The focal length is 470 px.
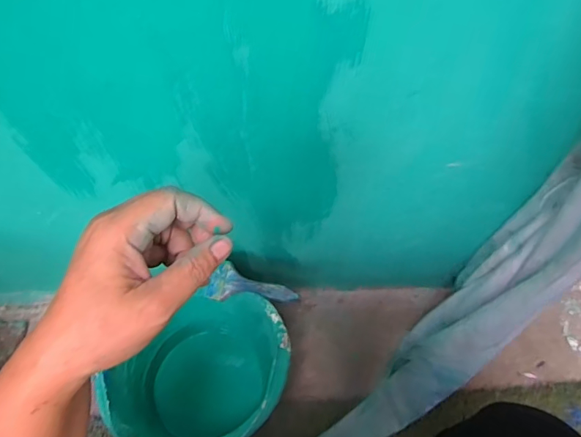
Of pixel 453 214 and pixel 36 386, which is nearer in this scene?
pixel 36 386

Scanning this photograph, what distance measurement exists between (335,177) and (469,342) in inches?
9.96

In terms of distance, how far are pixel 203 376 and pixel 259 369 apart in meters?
0.09

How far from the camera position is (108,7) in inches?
15.20

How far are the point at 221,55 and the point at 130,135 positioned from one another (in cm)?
15.4

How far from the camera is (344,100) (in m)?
0.47

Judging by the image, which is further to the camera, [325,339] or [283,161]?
[325,339]

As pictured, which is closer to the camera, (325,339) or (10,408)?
(10,408)

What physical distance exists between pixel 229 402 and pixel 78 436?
0.43 m

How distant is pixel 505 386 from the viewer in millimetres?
745

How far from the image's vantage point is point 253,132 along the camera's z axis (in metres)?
0.51

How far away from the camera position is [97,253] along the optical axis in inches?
10.02

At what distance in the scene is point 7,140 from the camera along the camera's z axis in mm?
511

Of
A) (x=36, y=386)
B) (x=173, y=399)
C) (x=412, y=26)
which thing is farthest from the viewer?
(x=173, y=399)

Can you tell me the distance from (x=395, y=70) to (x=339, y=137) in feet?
0.34

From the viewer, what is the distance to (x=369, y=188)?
60.2 cm

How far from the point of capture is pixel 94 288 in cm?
25.0

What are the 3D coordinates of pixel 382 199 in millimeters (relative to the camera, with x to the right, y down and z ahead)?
(121, -26, 620)

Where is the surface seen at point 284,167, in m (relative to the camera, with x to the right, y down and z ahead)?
(-0.007, -0.062, 0.560)

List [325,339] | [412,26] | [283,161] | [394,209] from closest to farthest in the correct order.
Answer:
1. [412,26]
2. [283,161]
3. [394,209]
4. [325,339]

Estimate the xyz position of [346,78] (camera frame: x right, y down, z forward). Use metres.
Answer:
(0.055, -0.138, 0.452)

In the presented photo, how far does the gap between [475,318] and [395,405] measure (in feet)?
0.69

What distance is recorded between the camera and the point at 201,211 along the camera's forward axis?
11.32 inches
